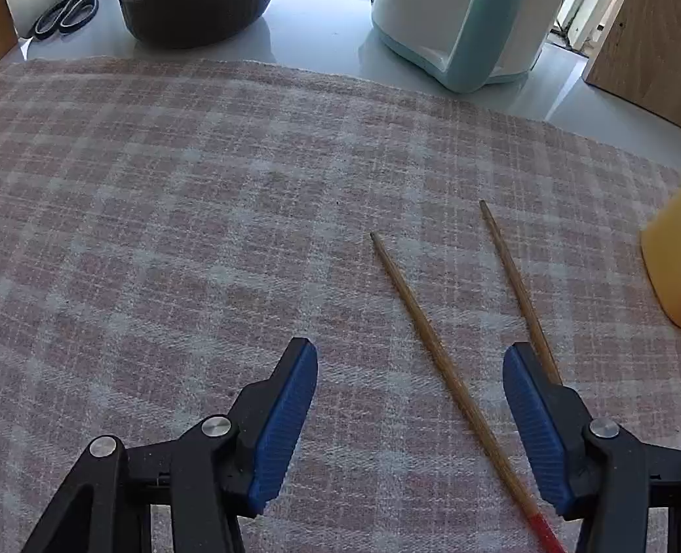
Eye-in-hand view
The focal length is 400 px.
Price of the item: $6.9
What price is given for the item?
The price given for the item is $6.9.
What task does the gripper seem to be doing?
Probably picking up a chopstick
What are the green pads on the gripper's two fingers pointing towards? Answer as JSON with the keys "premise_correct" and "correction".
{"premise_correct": false, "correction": "The pads on the gripper's fingers are blue, not green."}
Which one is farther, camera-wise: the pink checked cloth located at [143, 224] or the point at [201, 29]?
the point at [201, 29]
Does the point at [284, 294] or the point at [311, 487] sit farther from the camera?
the point at [284, 294]
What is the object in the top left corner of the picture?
A pair of scissors
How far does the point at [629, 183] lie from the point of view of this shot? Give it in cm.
27.7 centimeters
